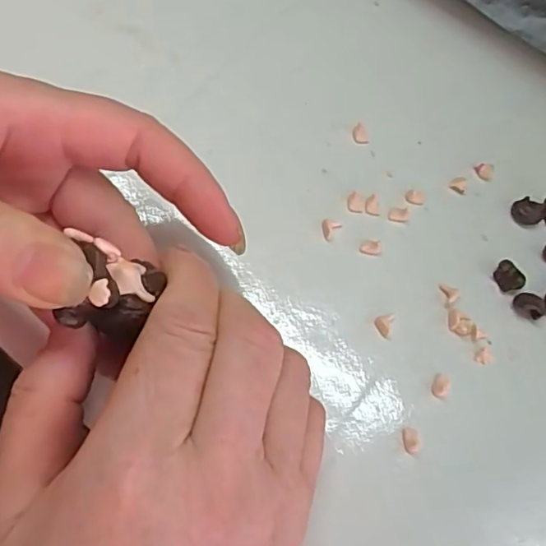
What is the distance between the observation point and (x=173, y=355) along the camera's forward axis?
0.146 m

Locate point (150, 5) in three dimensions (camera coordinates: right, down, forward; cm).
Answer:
(-5.6, -12.2, 25.4)

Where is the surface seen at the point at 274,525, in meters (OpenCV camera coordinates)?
(0.000, 0.068, 0.151)

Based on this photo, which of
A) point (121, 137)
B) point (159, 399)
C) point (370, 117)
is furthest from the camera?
point (370, 117)

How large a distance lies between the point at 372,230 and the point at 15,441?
143mm

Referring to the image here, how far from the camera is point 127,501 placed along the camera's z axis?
0.132 metres

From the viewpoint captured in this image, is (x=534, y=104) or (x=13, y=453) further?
(x=534, y=104)

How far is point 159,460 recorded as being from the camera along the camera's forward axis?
0.136m

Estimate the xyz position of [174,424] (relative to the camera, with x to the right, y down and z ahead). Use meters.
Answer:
(-0.025, 0.038, 0.140)

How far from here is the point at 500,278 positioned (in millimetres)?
211

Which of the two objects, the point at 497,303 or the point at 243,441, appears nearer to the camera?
the point at 243,441

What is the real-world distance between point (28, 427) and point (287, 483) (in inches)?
2.84

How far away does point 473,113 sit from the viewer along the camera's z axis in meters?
0.241

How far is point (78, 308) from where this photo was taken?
0.143 m

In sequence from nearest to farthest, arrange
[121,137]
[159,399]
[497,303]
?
[159,399]
[121,137]
[497,303]

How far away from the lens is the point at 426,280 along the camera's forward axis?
213 mm

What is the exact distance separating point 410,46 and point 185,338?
0.587 ft

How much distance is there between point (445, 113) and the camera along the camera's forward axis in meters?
0.240

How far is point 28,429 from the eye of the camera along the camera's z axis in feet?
0.493

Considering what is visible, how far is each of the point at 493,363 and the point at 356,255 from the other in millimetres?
63

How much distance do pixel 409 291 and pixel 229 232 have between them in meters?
0.077

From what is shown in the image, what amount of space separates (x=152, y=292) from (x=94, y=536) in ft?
0.210
